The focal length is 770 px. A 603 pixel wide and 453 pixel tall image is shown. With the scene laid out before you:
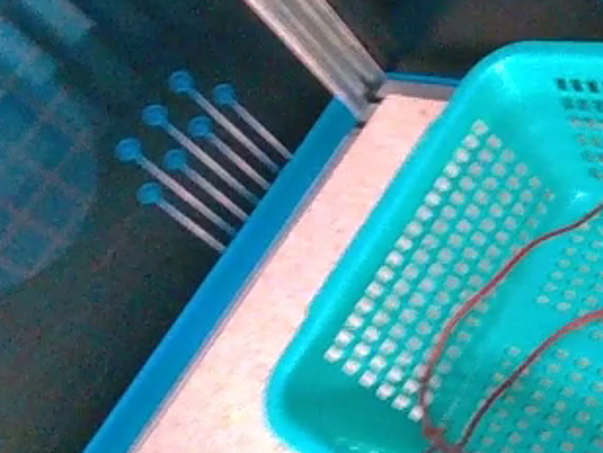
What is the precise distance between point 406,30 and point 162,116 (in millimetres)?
220

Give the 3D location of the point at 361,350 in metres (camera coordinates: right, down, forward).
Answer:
(0.034, 0.069, 0.426)

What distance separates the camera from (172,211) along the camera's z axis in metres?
0.690

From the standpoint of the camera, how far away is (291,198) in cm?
72.7

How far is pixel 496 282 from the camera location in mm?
444

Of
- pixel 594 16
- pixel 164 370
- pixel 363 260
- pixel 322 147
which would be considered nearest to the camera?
pixel 363 260

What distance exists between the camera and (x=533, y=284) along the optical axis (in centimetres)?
46.0

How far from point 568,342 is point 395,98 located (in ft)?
1.047

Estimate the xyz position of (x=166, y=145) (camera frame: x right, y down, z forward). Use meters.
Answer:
(-0.115, -0.070, 0.672)

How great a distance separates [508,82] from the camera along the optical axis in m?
0.437

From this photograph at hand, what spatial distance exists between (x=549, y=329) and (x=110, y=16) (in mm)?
418

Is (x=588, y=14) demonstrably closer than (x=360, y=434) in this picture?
No

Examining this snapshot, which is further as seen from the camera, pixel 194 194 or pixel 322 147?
pixel 322 147

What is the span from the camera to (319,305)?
420 millimetres

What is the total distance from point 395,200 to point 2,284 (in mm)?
351

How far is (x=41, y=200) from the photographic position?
0.624 meters

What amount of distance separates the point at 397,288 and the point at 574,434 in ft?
0.404

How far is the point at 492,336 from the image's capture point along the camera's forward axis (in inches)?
17.98

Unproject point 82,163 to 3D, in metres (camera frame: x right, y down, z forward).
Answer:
(-0.176, -0.052, 0.637)

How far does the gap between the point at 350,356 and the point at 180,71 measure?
342 mm

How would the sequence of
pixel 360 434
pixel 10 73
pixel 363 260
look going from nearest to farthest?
1. pixel 360 434
2. pixel 363 260
3. pixel 10 73

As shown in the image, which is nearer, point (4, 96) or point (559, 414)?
point (559, 414)

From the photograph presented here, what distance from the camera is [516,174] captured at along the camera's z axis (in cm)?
45.8
